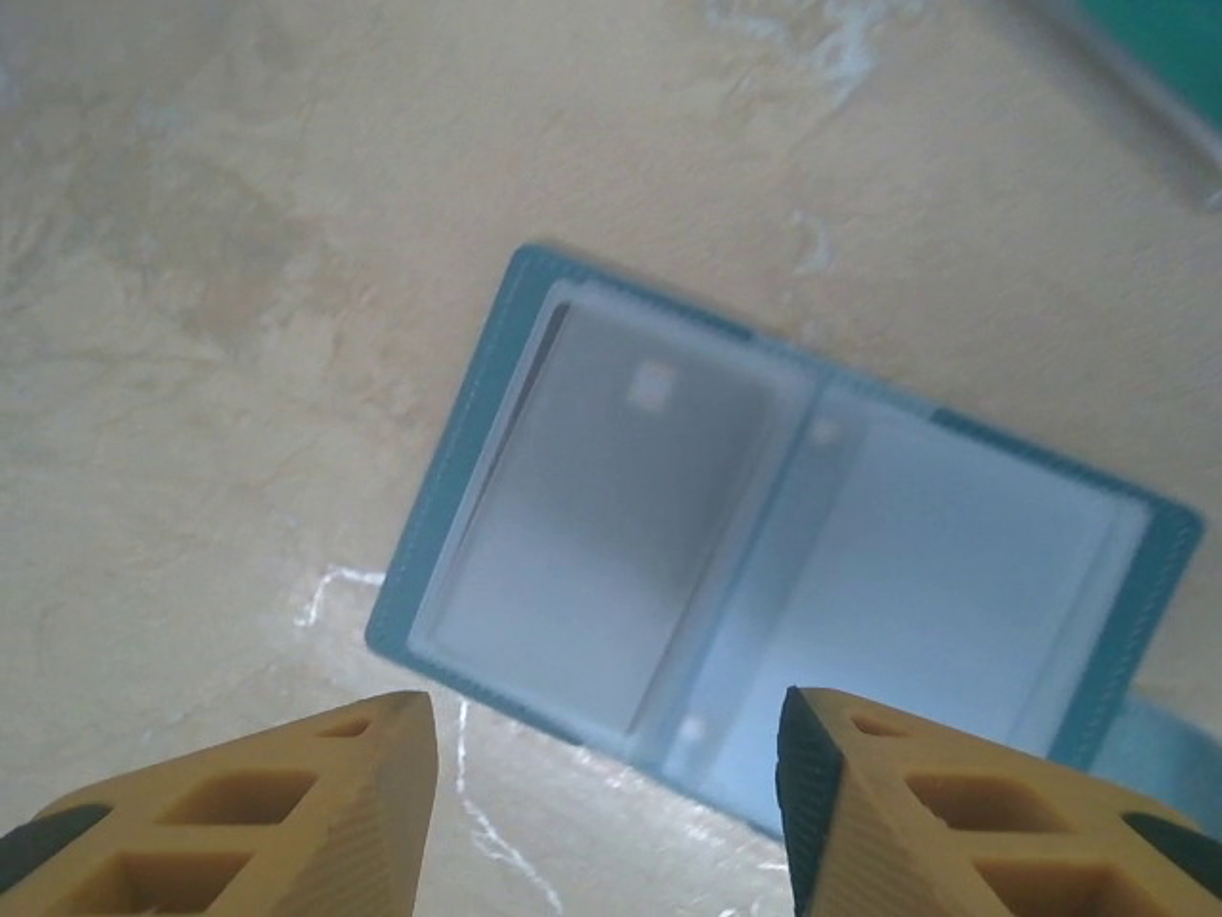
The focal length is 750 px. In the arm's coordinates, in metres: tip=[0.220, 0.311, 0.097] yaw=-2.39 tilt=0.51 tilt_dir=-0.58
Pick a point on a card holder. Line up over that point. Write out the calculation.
Card holder: at (676, 520)
Going straight down, the gripper lands at: (661, 610)
Gap right in the picture ≈ 0.004 m
Gap up in the picture ≈ 0.021 m
Picture right, in the arm's axes = (cos(yaw), sin(yaw)) = (cos(-2.39), sin(-2.39)) = (-0.731, -0.683)
Picture up, in the arm's axes = (-sin(yaw), cos(yaw)) = (0.683, -0.731)
Move = gap right * picture right + gap up * picture up = 0.004 * (-0.731, -0.683) + 0.021 * (0.683, -0.731) = (0.011, -0.018) m
Target = tip + move = (0.220, 0.311) + (0.011, -0.018) = (0.231, 0.293) m
Distance to move = sqrt(0.011^2 + (-0.018)^2) = 0.021 m
Lined up before moving (within 0.02 m)? 0.021 >= 0.02, so no
